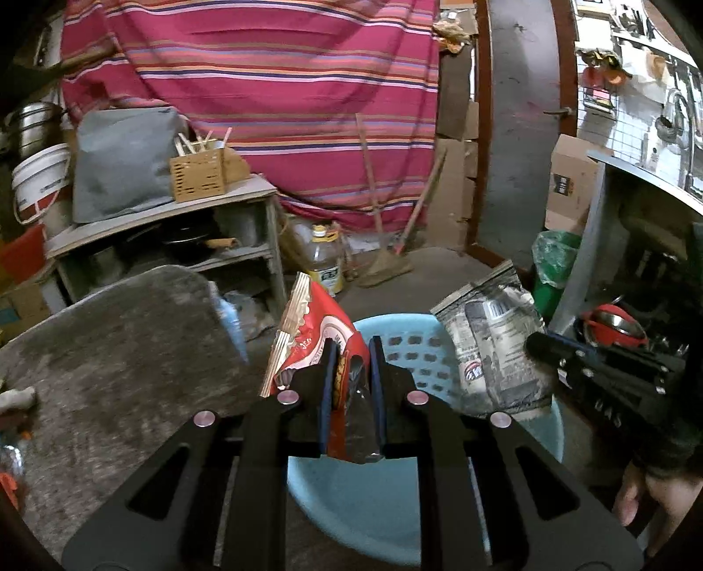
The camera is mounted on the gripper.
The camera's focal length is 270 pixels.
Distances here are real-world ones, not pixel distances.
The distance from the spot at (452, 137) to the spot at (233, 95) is 1.206 meters.
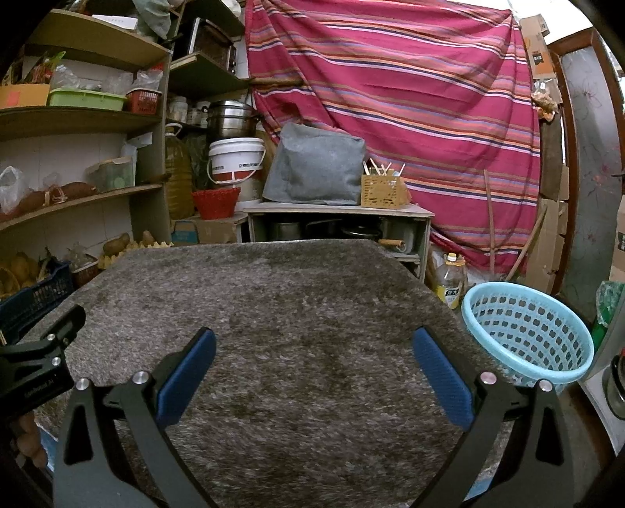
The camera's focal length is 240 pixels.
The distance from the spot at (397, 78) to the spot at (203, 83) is 1.058 meters.
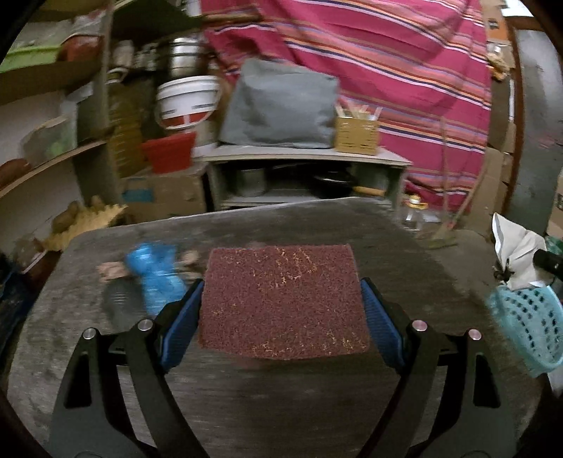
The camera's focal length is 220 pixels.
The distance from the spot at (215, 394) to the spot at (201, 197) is 0.600 meters.
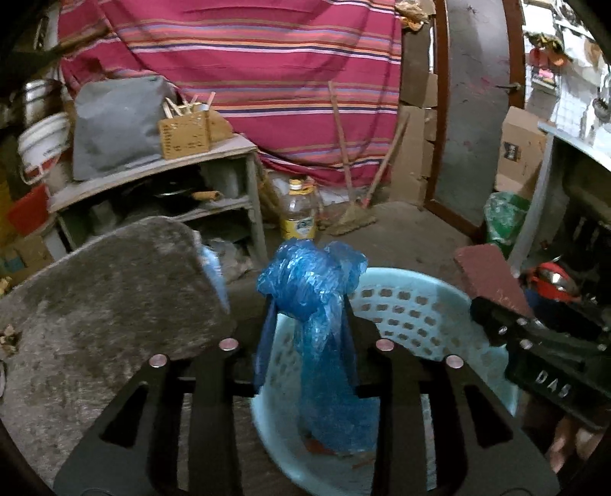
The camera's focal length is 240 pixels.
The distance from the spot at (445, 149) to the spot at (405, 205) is 0.510 meters.
